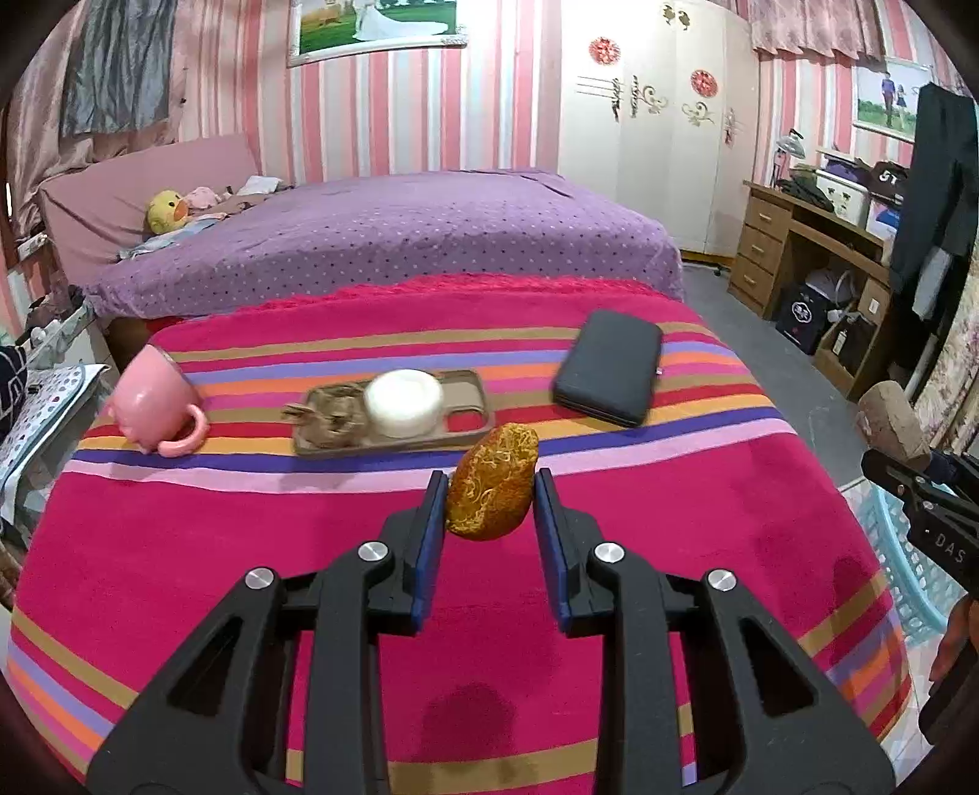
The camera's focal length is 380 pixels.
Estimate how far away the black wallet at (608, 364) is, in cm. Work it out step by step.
Actual span ~ 8.1 cm
Endpoints: (567, 352), (657, 380)
Apparent span = sqrt((657 - 567)**2 + (380 - 352)**2) = 94 px
Distance from the camera = focal length * actual span / apparent span = 380 * 8.1 / 94 = 32.7 cm
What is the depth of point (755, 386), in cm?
32.1
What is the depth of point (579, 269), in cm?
97.5
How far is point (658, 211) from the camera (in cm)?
219.1
